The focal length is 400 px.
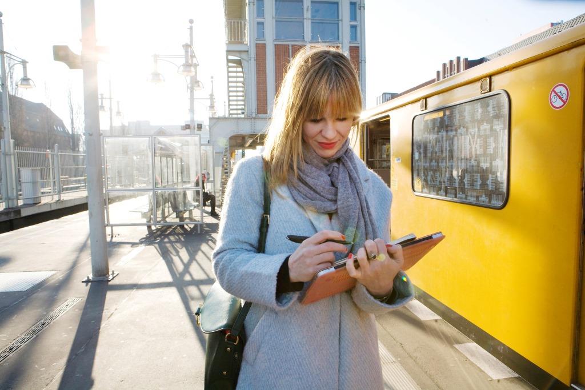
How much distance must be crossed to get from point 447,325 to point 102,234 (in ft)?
15.8

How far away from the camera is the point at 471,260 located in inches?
143

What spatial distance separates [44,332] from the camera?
13.8ft

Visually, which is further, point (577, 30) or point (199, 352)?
point (199, 352)

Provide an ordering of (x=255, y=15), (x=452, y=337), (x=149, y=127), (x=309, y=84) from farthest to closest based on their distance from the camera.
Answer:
(x=149, y=127) → (x=255, y=15) → (x=452, y=337) → (x=309, y=84)

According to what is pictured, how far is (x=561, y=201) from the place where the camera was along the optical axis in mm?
2650

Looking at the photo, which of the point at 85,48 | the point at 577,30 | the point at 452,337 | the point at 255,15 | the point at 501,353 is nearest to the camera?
the point at 577,30

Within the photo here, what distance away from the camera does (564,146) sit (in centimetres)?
261

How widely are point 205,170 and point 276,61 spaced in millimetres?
6291

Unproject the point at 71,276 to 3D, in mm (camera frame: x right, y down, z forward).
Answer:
(-3483, 1277, 6344)

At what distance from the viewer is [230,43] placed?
64.4 ft

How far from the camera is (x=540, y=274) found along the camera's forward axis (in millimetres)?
2818

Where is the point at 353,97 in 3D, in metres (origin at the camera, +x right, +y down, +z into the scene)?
(0.22, -0.35, 1.44)

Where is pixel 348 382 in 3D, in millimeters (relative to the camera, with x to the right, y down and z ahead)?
(190, 639, 1374)

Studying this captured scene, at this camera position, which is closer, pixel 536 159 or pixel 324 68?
pixel 324 68

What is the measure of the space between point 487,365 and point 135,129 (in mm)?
68619

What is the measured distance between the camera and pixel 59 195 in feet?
50.4

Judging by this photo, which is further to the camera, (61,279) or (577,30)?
(61,279)

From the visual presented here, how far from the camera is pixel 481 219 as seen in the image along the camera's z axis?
3.49 metres

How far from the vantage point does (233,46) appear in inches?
760

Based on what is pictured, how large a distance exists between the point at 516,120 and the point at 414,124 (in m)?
1.70

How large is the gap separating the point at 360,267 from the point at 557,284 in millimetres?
2182

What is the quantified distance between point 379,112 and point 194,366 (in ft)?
13.2
